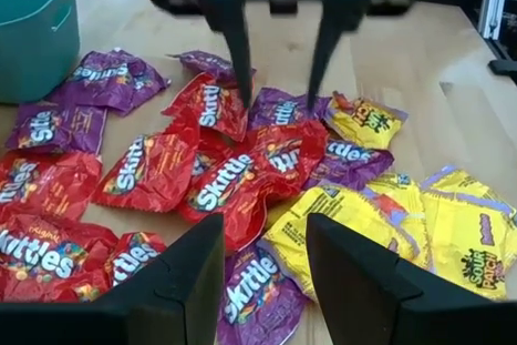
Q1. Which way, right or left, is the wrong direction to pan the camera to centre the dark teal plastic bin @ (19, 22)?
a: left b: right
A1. b

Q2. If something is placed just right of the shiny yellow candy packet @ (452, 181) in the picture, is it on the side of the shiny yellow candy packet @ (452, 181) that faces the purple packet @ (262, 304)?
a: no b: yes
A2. a

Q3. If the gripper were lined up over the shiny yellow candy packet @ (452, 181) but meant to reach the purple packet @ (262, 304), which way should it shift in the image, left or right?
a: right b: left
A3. b

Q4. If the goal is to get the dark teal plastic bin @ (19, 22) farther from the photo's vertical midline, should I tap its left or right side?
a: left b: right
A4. b

